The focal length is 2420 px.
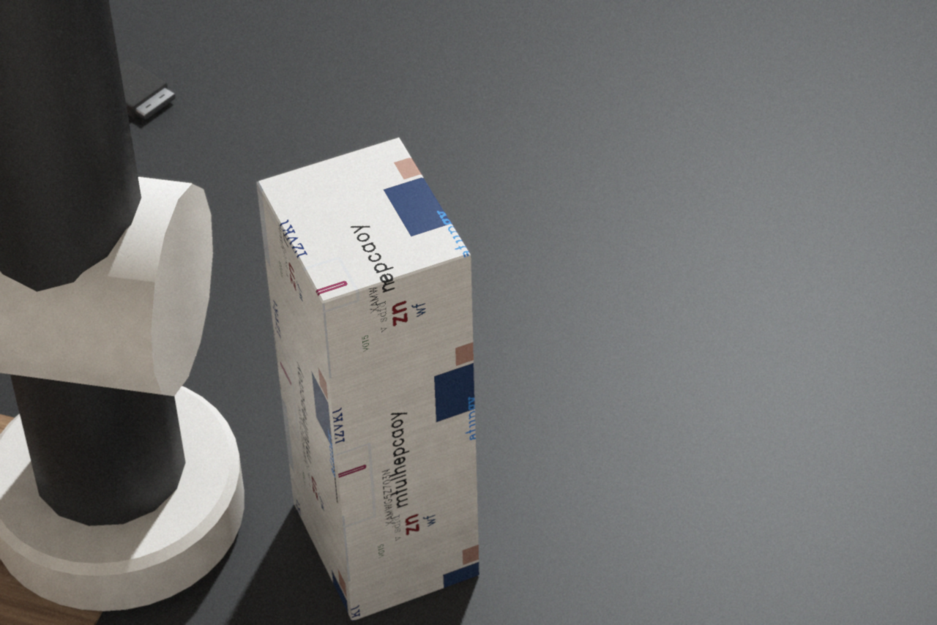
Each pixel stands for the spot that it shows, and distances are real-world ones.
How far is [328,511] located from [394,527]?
31 millimetres

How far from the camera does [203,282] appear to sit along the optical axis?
3.490 ft

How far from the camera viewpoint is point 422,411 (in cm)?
103.0

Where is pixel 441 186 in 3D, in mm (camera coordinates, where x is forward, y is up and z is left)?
(1309, 68, 14)

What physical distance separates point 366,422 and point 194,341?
93 millimetres

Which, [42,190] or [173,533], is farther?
[173,533]

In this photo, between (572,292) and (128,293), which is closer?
(128,293)

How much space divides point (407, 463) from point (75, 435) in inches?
5.77

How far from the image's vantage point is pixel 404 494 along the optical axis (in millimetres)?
1065

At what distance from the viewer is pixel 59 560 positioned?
1.10 metres

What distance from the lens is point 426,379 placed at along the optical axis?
101.6 cm

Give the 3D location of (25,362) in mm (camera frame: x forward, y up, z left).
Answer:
(1016, -21, 186)

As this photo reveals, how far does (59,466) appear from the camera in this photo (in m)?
1.08

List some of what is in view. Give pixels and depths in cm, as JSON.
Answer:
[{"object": "plug", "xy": [143, 91], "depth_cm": 135.1}]

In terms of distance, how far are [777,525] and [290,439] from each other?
23.4 cm

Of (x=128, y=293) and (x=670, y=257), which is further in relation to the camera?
(x=670, y=257)

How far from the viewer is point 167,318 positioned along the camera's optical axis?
101.1 cm

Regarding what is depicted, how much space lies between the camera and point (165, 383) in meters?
1.02
